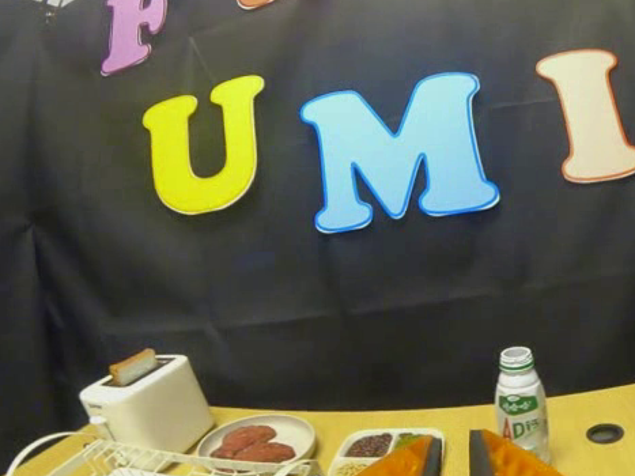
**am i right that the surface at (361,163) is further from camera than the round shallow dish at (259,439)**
yes

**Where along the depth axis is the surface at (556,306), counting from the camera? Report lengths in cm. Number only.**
71.4

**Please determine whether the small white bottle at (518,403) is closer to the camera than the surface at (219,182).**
yes

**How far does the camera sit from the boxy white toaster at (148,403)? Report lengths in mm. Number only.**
626

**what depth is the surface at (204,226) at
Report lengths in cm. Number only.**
92.5

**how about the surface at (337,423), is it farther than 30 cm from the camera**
yes

